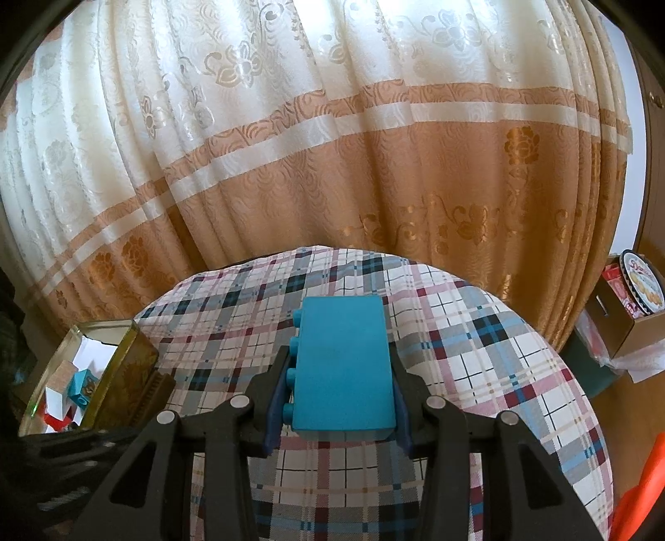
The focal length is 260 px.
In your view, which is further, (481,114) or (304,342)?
(481,114)

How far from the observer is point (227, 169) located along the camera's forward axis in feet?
0.988

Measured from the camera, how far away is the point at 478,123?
0.289 metres

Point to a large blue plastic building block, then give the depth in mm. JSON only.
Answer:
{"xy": [342, 369], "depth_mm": 96}

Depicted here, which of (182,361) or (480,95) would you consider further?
(480,95)

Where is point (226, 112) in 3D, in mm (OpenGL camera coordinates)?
(-144, 231, -258)

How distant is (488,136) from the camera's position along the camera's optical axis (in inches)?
11.69

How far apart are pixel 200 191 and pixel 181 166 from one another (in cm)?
5.4

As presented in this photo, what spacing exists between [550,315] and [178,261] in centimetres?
79.4

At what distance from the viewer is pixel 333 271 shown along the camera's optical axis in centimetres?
26.6

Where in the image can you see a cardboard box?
[636,333]

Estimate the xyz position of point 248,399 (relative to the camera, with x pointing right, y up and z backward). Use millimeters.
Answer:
(-29, -38, -76)

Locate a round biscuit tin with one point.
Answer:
(642, 287)

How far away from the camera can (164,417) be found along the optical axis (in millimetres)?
60

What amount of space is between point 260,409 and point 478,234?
46.9 cm

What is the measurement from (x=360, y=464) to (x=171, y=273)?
566 mm

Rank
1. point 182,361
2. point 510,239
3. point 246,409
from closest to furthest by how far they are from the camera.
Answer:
point 246,409 < point 182,361 < point 510,239

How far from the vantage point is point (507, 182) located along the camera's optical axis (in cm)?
37.3

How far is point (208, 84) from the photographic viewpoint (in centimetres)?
22.7

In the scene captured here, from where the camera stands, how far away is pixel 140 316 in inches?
12.09
